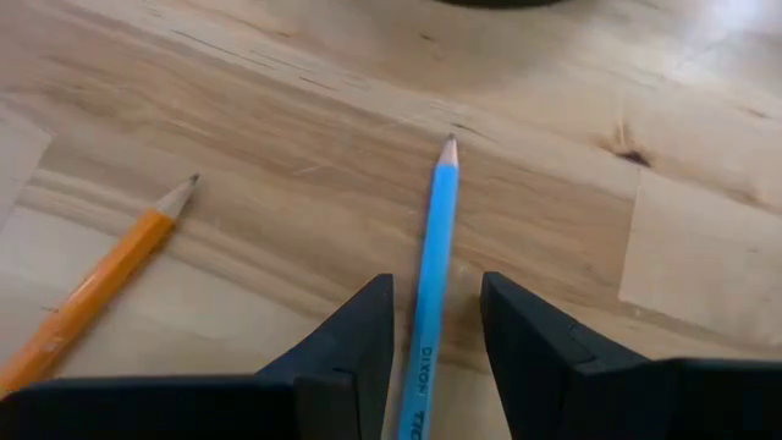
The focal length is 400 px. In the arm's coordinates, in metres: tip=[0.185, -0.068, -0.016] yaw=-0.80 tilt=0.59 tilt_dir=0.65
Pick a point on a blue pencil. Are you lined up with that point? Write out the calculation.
Blue pencil: at (439, 208)
Spot straight below the gripper: (436, 289)
Error right in the picture ≈ 0.002 m
Error up in the picture ≈ 0.023 m
Picture right, in the arm's axes = (cos(yaw), sin(yaw)) = (cos(-0.80), sin(-0.80)) = (0.697, -0.717)
Picture up, in the arm's axes = (-sin(yaw), cos(yaw)) = (0.717, 0.697)
Move = error right × picture right + error up × picture up = 0.002 × (0.697, -0.717) + 0.023 × (0.717, 0.697) = (0.018, 0.015) m
New position = tip + move = (0.185, -0.068) + (0.018, 0.015) = (0.203, -0.053) m
Length of the move = √(0.018² + 0.015²) = 0.023 m
Lined up (within 0.02 m)? 0.023 ≥ 0.02, so no
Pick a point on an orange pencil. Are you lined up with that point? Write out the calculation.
Orange pencil: at (99, 287)
Spot straight below the gripper: (436, 289)
Error right in the picture ≈ -0.088 m
Error up in the picture ≈ -0.001 m
Picture right, in the arm's axes = (cos(yaw), sin(yaw)) = (cos(-0.80), sin(-0.80)) = (0.697, -0.717)
Picture up, in the arm's axes = (-sin(yaw), cos(yaw)) = (0.717, 0.697)
Move = error right × picture right + error up × picture up = -0.088 × (0.697, -0.717) + (-0.001) × (0.717, 0.697) = (-0.062, 0.062) m
New position = tip + move = (0.185, -0.068) + (-0.062, 0.062) = (0.123, -0.006) m
Length of the move = √((-0.062)² + 0.062²) = 0.088 m
Lined up (within 0.02 m)? 0.088 ≥ 0.02, so no
